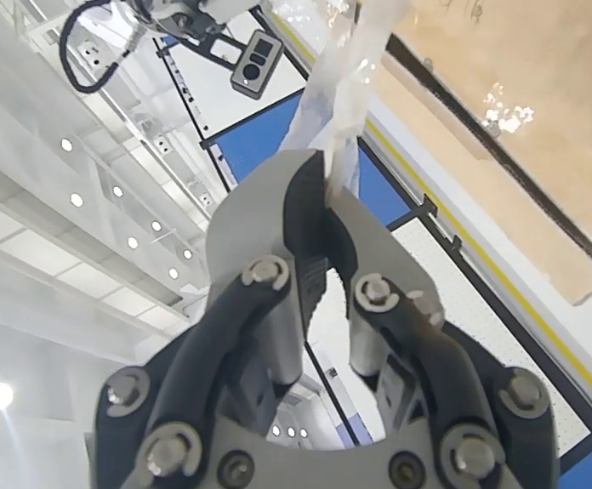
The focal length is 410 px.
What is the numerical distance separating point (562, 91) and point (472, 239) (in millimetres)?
2290

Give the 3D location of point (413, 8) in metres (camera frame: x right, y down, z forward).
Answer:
(0.070, -0.141, 0.222)

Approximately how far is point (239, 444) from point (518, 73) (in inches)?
7.53

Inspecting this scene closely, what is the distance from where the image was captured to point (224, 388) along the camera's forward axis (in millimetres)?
79

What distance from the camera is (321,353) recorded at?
93.90 inches

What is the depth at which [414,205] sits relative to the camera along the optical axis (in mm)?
2587

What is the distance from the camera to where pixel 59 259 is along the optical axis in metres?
6.195

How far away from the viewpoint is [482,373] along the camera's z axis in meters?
0.079

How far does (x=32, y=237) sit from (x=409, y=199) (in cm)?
544.4

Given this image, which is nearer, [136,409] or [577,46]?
[136,409]

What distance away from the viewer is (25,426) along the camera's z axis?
498.9 centimetres

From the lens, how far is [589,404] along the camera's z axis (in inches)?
77.30

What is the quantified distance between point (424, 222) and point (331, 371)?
104.8 centimetres

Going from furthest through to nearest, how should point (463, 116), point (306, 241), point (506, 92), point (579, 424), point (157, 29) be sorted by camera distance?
point (579, 424), point (157, 29), point (463, 116), point (506, 92), point (306, 241)

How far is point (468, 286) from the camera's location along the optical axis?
2.323 m

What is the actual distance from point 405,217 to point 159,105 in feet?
17.816

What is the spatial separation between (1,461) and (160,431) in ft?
19.299

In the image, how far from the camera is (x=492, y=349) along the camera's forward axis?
2.170 m

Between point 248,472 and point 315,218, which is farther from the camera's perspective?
point 315,218

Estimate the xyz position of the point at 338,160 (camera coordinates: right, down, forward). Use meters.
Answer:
(0.013, -0.026, 0.124)

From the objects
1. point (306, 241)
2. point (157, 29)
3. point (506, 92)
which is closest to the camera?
point (306, 241)

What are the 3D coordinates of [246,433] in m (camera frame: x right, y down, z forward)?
(-0.008, 0.031, 0.071)

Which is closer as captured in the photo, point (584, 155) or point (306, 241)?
point (306, 241)
